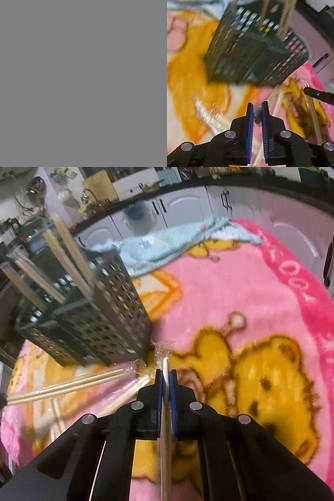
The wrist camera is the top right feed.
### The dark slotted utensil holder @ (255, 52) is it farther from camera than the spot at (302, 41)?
No

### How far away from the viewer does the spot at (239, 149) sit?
About 7.1 centimetres

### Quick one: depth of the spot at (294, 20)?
About 72.8 centimetres

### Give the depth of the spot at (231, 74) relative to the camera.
About 24.2 centimetres

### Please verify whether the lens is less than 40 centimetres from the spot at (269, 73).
Yes

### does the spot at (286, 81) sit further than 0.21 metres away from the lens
Yes

